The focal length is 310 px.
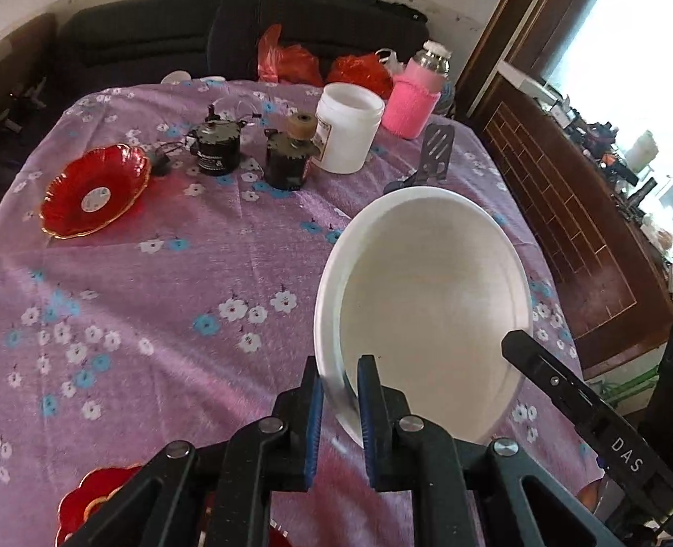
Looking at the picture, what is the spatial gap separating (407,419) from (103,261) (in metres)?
0.330

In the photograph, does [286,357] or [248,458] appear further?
[286,357]

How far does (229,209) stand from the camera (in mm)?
337

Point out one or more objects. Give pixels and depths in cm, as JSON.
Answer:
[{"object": "white jar", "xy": [349, 128], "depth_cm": 35.1}, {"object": "purple flowered tablecloth", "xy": [167, 322], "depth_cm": 25.2}, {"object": "red gold-edged plate", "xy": [95, 190], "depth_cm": 30.2}, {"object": "pink-sleeved flask", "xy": [417, 93], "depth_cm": 43.2}, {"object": "brown wooden cabinet", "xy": [566, 228], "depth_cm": 81.0}, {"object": "white deep plate", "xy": [431, 297], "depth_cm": 16.4}]

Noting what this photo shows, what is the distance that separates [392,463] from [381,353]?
8.3 cm

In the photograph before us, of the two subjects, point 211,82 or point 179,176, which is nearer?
point 179,176

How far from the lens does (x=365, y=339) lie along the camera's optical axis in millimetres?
142

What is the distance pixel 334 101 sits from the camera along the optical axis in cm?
33.0

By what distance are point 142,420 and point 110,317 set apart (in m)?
0.101

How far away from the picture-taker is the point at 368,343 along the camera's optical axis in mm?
143

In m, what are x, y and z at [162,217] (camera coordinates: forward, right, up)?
(0.308, -0.199, 0.066)

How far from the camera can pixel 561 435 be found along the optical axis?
0.285 metres

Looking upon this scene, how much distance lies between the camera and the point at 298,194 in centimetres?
37.5

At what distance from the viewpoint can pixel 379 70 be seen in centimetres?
89.0

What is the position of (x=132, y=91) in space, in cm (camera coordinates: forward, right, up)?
(41.9, -39.6, 35.9)

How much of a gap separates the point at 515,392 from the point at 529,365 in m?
0.019

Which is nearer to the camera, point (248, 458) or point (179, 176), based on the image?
point (248, 458)

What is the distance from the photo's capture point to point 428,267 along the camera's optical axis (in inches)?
6.42
